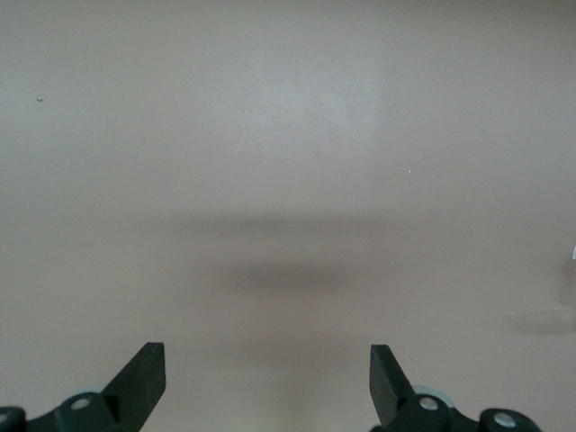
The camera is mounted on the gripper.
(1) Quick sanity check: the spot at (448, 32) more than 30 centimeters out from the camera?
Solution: yes
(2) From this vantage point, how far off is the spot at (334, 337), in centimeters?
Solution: The camera is 60.0 centimeters from the spot at (334, 337).
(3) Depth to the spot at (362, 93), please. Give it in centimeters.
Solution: I'd say 52.7 centimeters.
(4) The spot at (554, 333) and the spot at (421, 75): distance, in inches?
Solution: 19.4 inches or so.
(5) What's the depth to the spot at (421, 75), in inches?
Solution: Approximately 20.5 inches.
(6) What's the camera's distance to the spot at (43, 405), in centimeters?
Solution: I'd estimate 63.1 centimeters.
